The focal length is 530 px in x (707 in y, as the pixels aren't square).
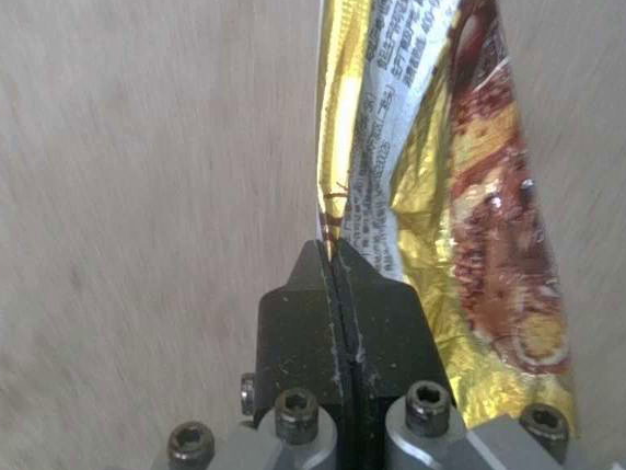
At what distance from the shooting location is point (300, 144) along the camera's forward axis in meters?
0.303

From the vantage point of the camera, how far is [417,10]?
0.153 metres

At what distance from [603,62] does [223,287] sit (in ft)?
0.753

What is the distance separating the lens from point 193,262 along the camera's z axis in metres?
0.288

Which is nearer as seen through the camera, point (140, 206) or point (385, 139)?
point (385, 139)

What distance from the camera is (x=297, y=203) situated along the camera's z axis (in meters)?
0.295

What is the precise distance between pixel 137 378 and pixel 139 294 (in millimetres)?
34

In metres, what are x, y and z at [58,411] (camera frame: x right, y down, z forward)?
(-0.134, 0.069, 0.270)

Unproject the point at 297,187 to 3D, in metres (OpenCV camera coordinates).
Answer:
(-0.009, -0.019, 0.297)

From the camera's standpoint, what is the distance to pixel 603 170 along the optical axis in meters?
0.294

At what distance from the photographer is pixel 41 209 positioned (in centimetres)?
29.3

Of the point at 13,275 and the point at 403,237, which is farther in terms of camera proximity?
the point at 13,275

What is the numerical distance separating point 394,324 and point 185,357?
0.600 ft

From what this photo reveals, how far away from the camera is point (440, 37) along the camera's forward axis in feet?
0.504

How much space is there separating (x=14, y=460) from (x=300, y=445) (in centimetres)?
23.8

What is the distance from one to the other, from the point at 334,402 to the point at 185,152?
0.224 meters

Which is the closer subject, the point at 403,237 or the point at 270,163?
the point at 403,237

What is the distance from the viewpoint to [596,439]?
0.853 feet

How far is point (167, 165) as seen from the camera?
11.84 inches

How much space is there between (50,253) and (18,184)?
0.036m

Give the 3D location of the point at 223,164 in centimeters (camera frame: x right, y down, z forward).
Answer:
(-5.1, -2.9, 30.1)
